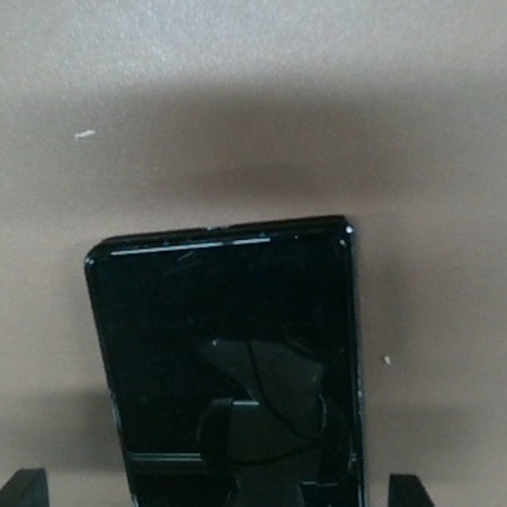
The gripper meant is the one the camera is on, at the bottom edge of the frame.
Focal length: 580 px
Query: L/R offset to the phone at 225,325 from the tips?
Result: right: 1 mm
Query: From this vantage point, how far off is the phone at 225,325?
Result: approximately 156 mm
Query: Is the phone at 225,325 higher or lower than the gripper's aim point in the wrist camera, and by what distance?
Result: up: 47 mm
